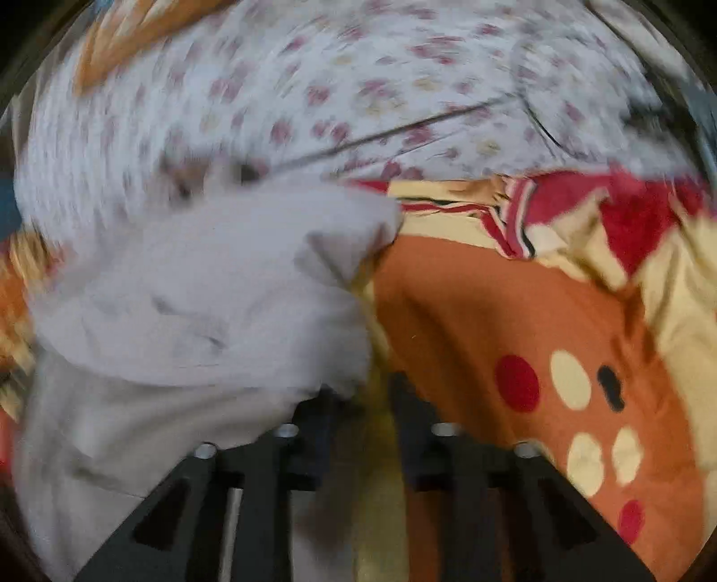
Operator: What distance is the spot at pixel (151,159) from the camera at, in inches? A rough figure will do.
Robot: 10 inches.
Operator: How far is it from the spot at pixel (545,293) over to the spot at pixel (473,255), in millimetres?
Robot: 63 millimetres.
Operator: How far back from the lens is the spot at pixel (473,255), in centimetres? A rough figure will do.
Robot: 20 centimetres.
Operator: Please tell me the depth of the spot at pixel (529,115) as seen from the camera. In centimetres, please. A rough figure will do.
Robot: 22 centimetres.
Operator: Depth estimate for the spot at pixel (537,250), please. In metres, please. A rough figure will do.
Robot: 0.20 metres.
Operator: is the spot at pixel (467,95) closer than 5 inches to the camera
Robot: No.
